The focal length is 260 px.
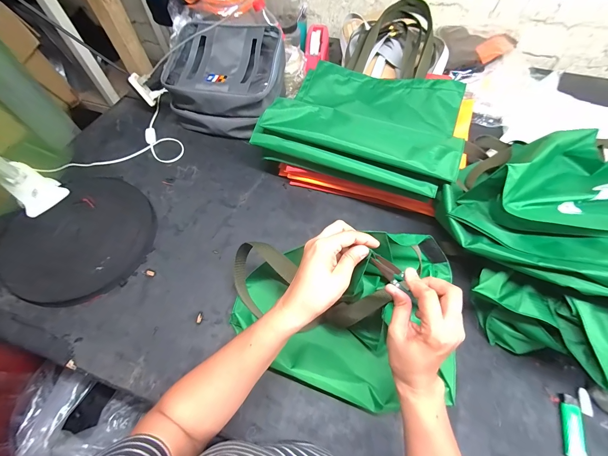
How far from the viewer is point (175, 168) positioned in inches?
26.37

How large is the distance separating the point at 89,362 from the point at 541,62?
4.816ft

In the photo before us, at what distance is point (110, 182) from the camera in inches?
23.96

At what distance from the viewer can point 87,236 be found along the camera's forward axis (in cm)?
53.1

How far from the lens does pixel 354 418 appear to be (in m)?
0.400

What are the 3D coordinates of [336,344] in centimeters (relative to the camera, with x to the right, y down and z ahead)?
(5.6, 19.7, 44.4)

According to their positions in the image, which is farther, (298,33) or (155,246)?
(298,33)

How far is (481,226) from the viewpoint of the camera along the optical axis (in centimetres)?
41.3

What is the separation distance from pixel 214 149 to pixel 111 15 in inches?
24.12

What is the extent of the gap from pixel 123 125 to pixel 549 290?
1.014 metres

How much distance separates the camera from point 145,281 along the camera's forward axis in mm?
509

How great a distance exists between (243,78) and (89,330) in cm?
61.4

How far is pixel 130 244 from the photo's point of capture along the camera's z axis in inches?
20.98

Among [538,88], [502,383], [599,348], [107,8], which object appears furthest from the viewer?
[107,8]

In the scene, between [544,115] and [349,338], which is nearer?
[349,338]

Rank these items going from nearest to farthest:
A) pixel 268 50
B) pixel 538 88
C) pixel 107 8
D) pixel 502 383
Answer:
pixel 502 383
pixel 268 50
pixel 538 88
pixel 107 8

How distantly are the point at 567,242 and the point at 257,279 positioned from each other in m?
0.477

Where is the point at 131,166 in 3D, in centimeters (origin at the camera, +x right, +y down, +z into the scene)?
(-43.9, -15.8, 66.8)

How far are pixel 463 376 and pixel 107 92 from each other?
57.79 inches

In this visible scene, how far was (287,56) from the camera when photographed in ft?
2.431

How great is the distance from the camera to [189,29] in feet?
2.246

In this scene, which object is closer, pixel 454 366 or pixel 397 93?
pixel 454 366

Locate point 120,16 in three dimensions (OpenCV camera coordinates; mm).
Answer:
(-606, -701, 869)
